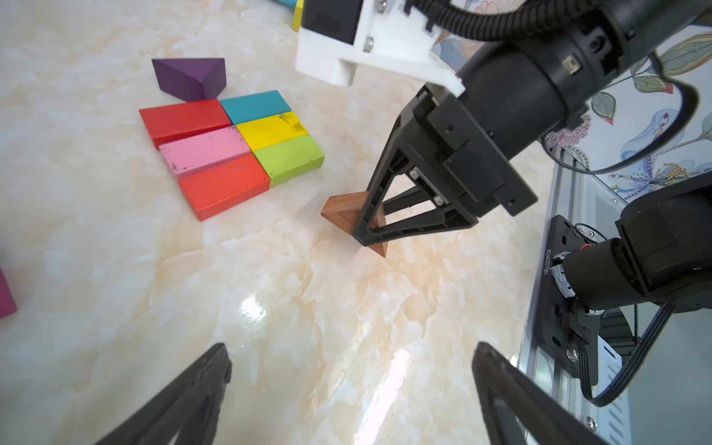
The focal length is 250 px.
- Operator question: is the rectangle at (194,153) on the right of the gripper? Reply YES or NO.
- NO
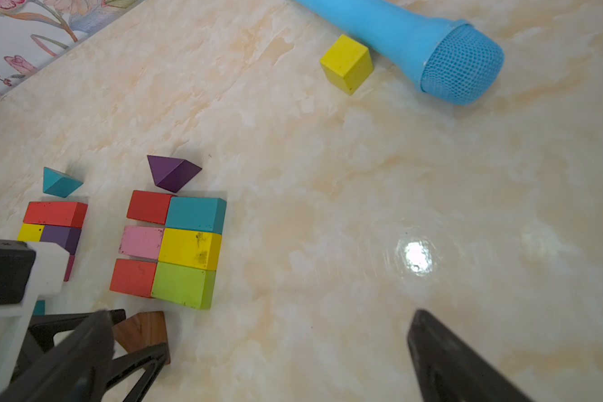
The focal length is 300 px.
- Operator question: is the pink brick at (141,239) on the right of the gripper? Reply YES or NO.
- NO
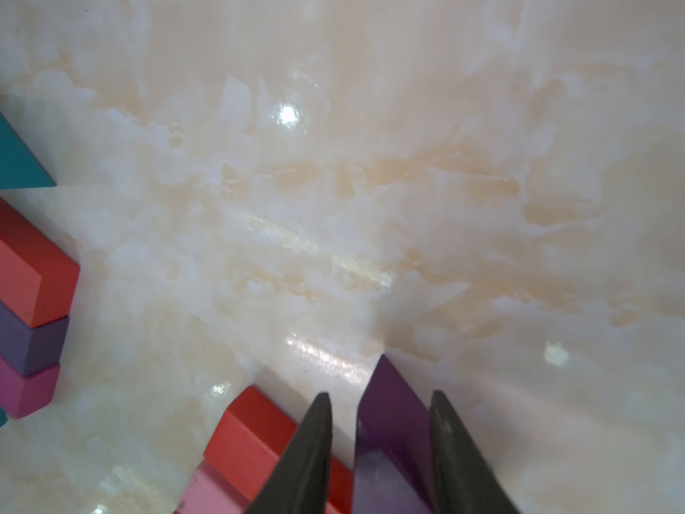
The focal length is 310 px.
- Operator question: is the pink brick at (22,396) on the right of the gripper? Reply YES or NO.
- NO
